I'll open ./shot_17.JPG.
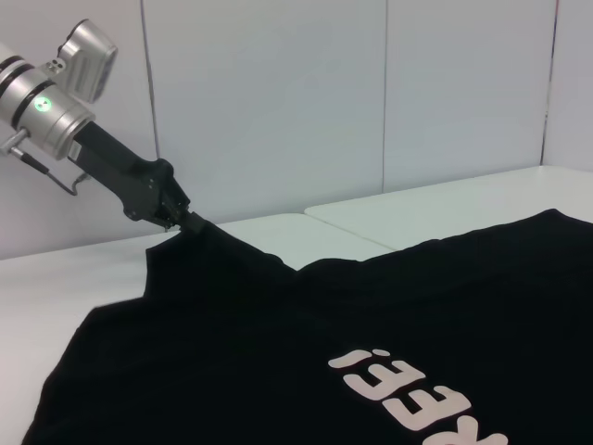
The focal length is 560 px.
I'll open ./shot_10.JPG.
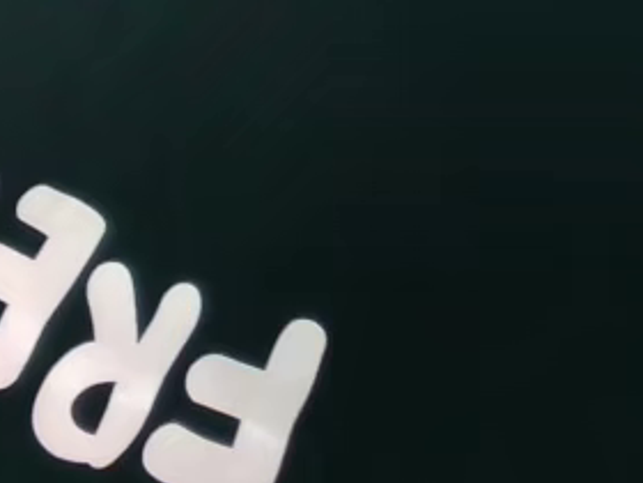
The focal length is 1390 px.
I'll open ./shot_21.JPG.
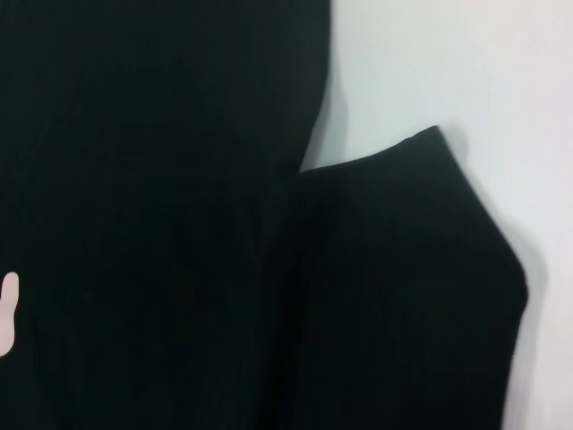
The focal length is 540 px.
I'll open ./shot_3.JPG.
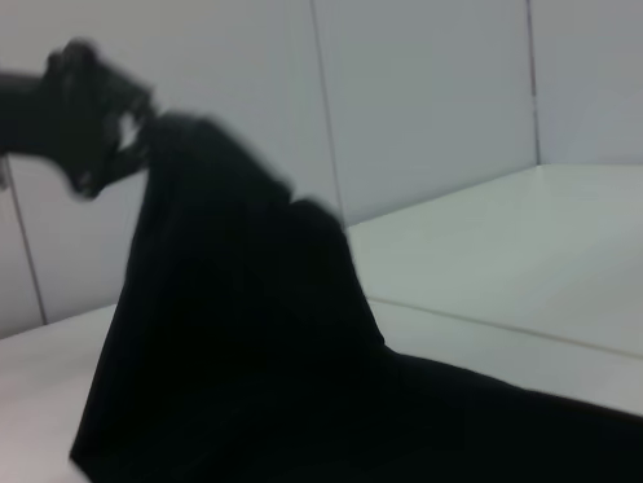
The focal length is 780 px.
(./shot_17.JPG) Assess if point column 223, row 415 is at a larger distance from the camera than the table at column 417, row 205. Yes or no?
no
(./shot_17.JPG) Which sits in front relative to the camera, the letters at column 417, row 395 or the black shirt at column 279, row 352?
the letters
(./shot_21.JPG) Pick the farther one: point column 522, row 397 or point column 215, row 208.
point column 215, row 208
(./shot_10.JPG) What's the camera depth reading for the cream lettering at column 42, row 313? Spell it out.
fourteen inches
